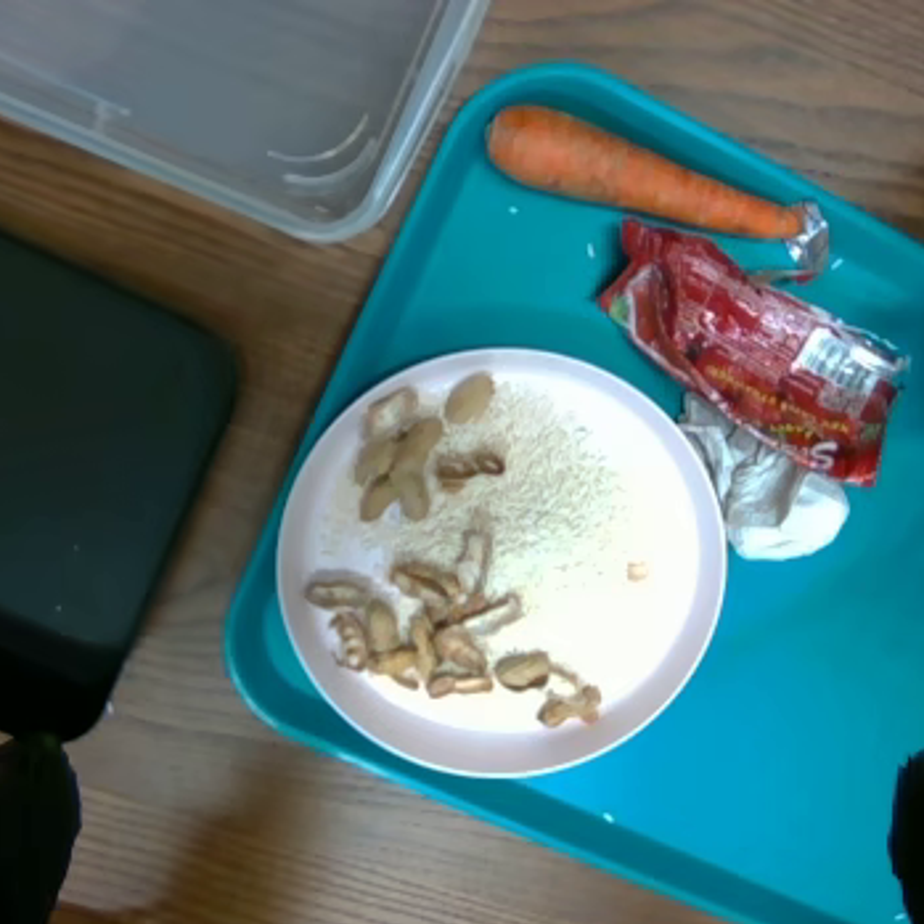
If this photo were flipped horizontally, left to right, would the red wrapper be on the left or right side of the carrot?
left
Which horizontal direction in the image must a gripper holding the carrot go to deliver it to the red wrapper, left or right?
right
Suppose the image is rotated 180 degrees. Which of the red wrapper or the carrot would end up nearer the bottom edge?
the carrot
